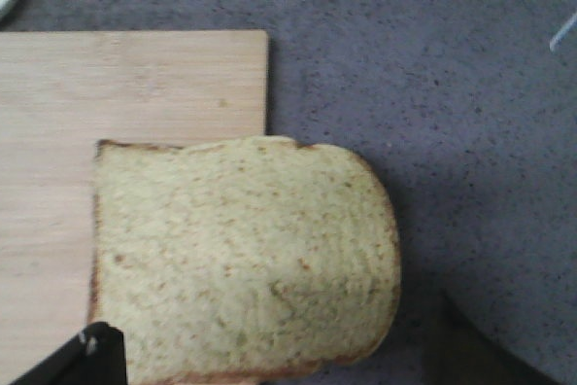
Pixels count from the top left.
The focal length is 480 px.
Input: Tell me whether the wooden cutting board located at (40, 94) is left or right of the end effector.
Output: In this image, the wooden cutting board located at (40, 94) sits on the gripper's left.
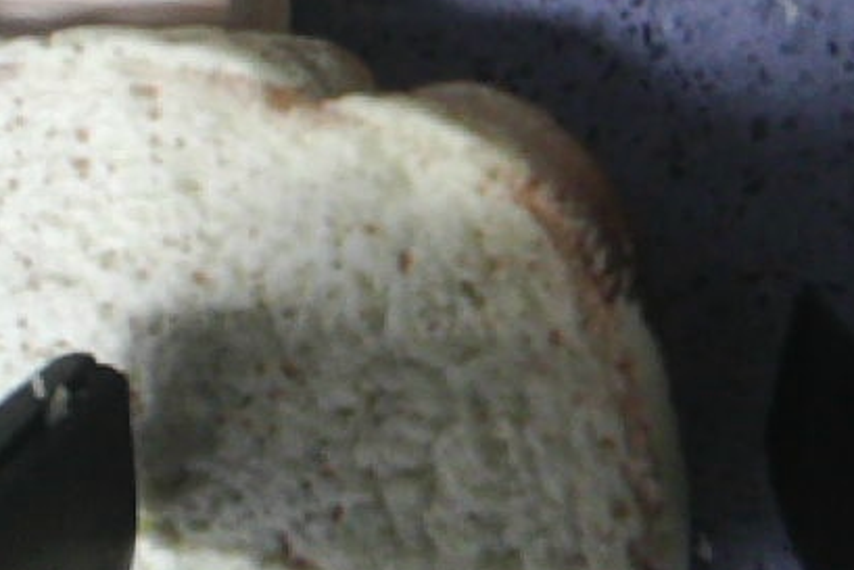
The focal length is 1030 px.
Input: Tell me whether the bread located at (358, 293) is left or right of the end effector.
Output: In this image, the bread located at (358, 293) sits on the gripper's left.
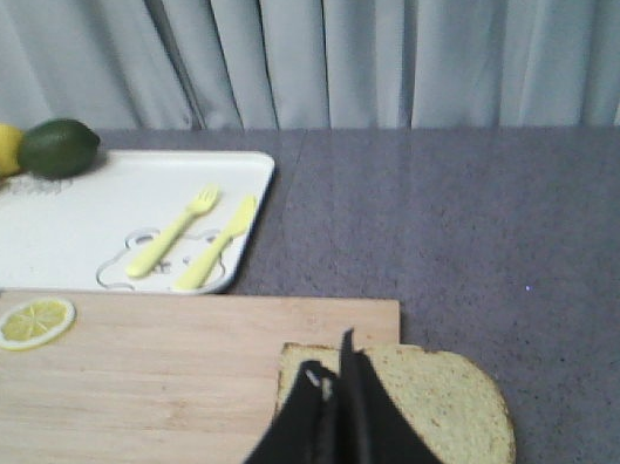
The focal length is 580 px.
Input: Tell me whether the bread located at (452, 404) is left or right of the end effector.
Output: In this image, the bread located at (452, 404) sits on the gripper's right.
